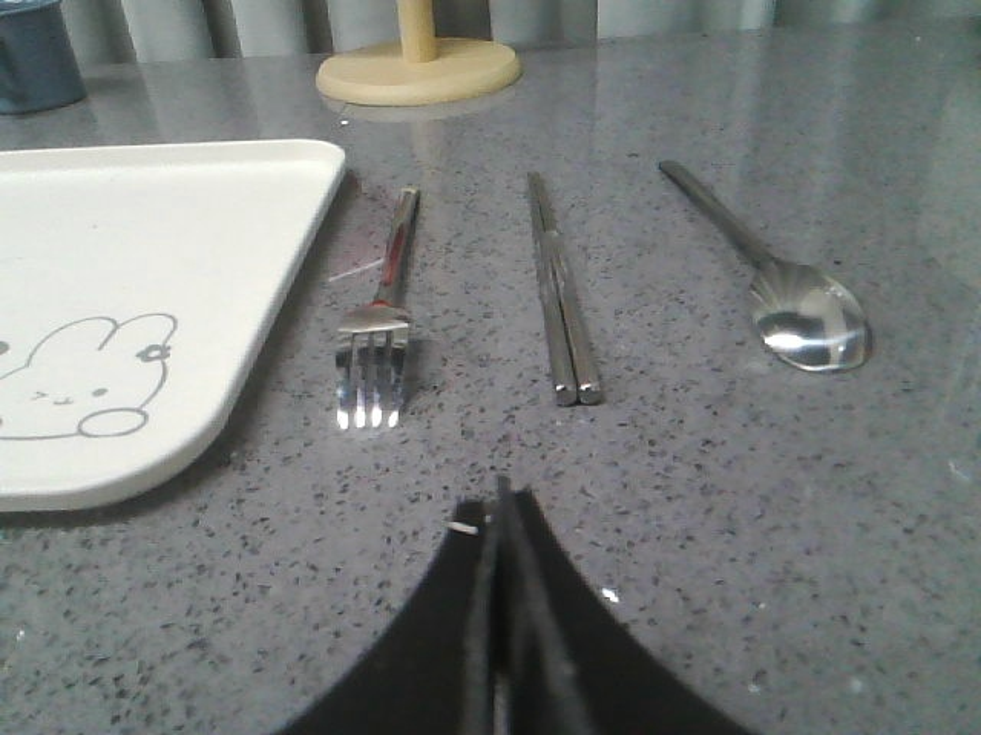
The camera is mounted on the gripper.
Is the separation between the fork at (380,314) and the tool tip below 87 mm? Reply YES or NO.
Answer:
NO
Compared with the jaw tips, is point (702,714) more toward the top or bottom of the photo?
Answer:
bottom
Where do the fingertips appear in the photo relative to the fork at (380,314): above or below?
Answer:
below
